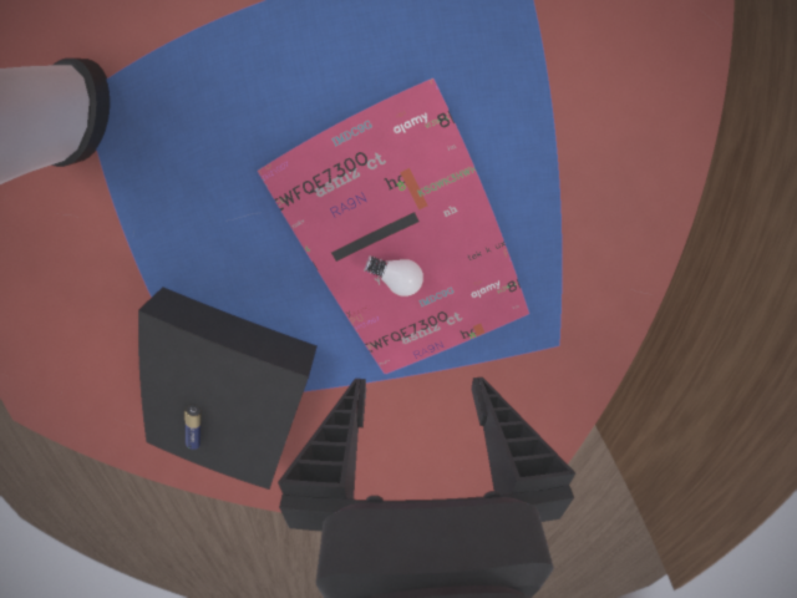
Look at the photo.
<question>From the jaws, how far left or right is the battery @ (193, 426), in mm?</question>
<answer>184mm left</answer>
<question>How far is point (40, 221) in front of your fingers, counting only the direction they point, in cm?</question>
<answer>11.6cm</answer>
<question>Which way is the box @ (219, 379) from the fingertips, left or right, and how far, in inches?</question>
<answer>5.8in left</answer>
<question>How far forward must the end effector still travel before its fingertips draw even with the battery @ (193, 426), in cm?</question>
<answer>6.1cm</answer>
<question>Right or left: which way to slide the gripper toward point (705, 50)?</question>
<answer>Right</answer>
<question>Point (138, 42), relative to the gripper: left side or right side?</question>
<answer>Left</answer>
